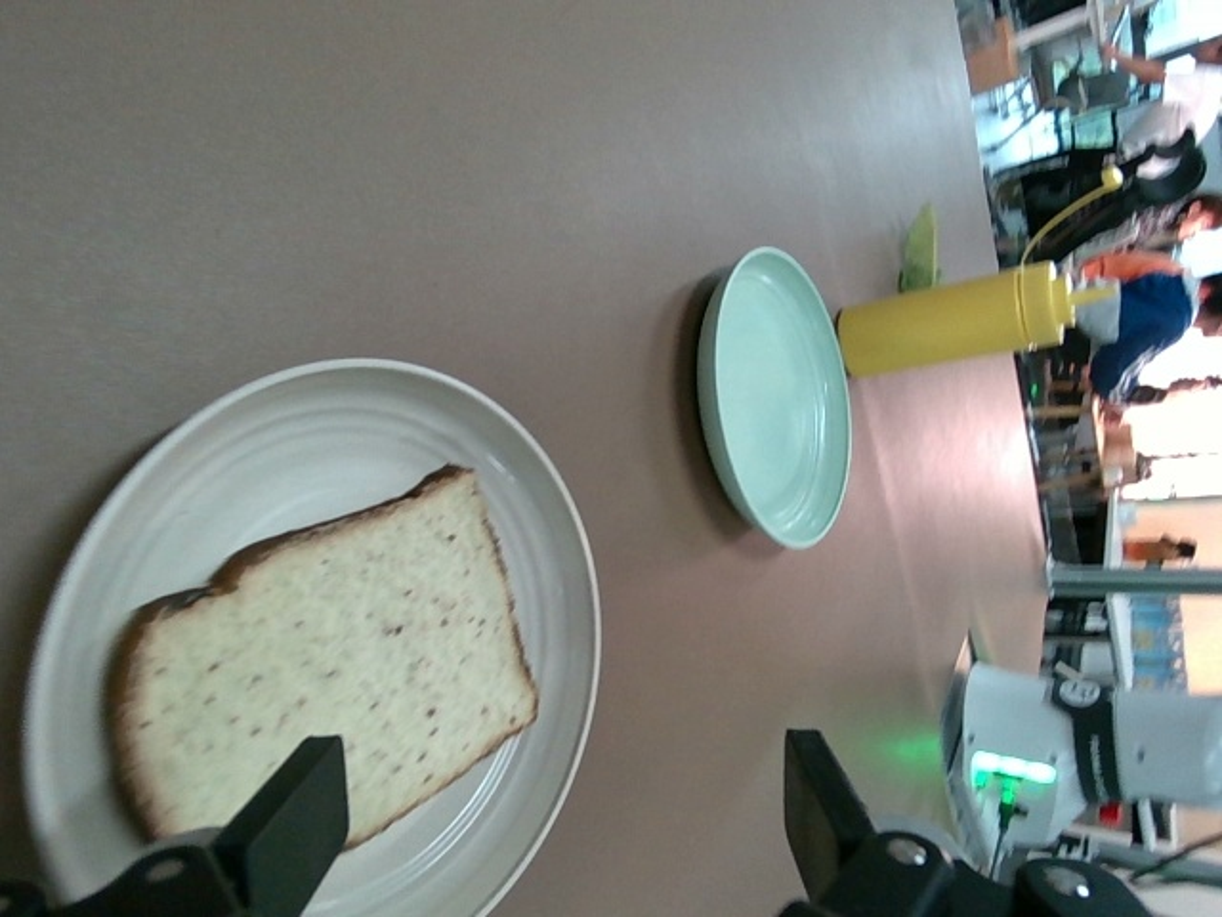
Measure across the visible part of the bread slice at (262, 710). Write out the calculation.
Real size ≈ 13.8 cm
Endpoints: (116, 770), (513, 610)
Apparent size = sqrt((513 - 116)^2 + (770 - 610)^2) = 428 px
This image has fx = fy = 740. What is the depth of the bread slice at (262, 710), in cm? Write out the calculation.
Distance from the camera = focal length * real size / apparent size = 740 * 13.8 / 428 = 23.9 cm
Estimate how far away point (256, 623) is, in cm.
21.6
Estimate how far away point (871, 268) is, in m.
0.736
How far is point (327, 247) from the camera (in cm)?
26.2
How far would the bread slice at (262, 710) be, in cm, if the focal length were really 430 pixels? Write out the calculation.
Distance from the camera = focal length * real size / apparent size = 430 * 13.8 / 428 = 13.9 cm
